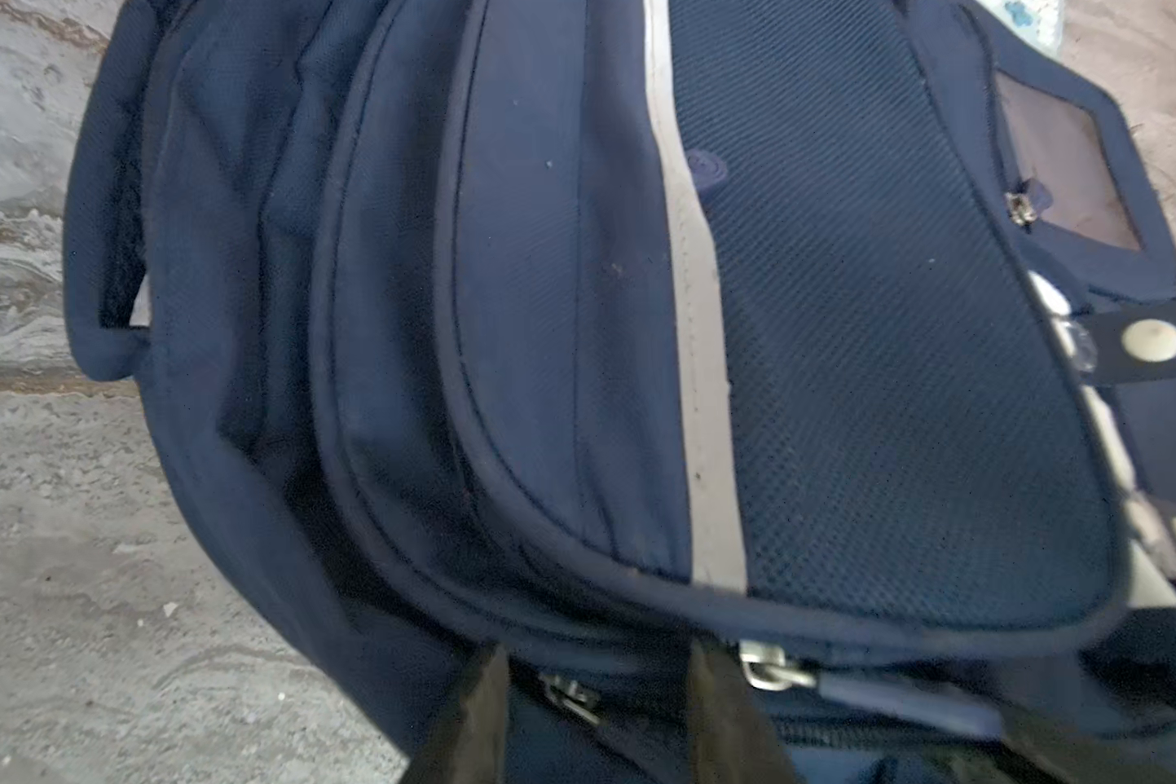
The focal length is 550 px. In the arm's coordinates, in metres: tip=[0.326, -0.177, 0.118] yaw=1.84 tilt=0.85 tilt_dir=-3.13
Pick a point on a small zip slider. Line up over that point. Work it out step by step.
Small zip slider: at (569, 693)
Where the gripper would land: (589, 666)
Offset right in the picture ≈ -0.002 m
Offset up in the picture ≈ -0.005 m
Picture right, in the arm's axes = (cos(yaw), sin(yaw)) = (cos(1.84), sin(1.84)) = (-0.266, 0.964)
Picture up, in the arm's axes = (-sin(yaw), cos(yaw)) = (-0.964, -0.266)
Move = offset right × picture right + offset up × picture up = -0.002 × (-0.266, 0.964) + (-0.005) × (-0.964, -0.266) = (0.005, -0.001) m
Target = tip + move = (0.326, -0.177) + (0.005, -0.001) = (0.331, -0.178) m
Distance to move = √(0.005² + (-0.001)²) = 0.005 m
Lined up before moving (within 0.02 m)? 0.005 < 0.02, so yes
